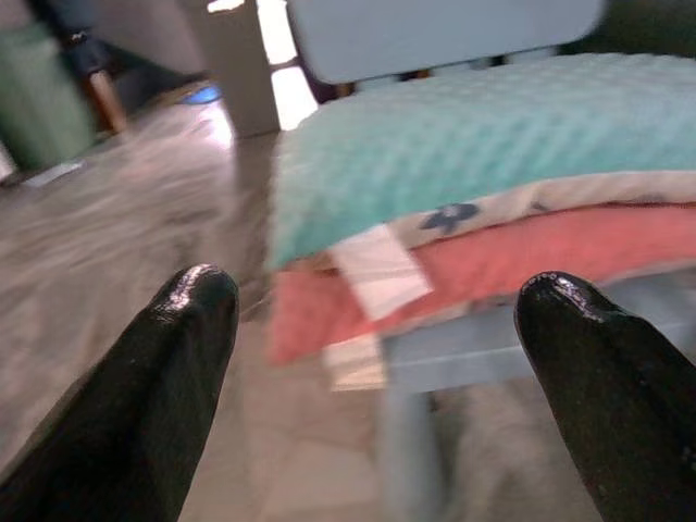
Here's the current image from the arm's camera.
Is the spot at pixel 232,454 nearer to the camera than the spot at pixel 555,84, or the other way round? The spot at pixel 555,84.
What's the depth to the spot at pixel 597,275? Around 15.1 in.
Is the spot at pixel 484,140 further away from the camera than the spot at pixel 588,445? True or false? True.
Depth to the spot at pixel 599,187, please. Around 13.6 in.
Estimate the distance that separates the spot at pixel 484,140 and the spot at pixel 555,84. Around 4.5 in.
